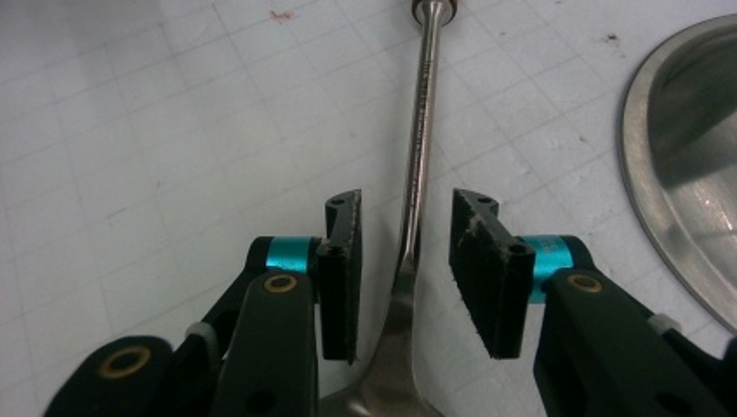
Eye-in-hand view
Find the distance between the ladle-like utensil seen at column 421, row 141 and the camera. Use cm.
~13 centimetres
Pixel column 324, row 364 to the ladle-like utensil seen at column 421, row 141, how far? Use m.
~0.08 metres
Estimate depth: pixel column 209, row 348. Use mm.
~64 millimetres
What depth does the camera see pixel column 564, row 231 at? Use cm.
~12 centimetres
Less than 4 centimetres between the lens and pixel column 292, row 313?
No
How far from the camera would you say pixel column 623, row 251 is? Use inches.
~5 inches
